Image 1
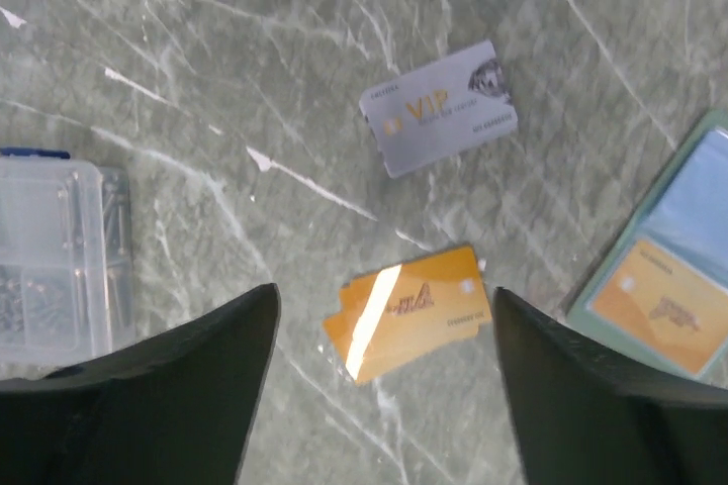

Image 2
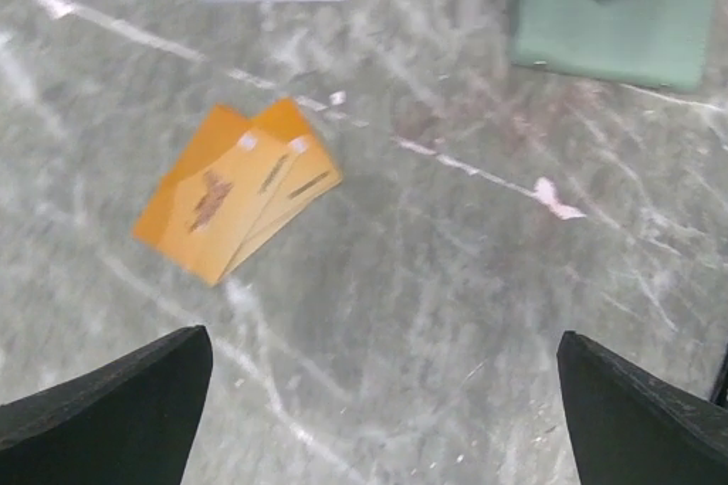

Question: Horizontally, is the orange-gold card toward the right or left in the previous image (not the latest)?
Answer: Right

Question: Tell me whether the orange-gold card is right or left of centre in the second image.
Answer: Left

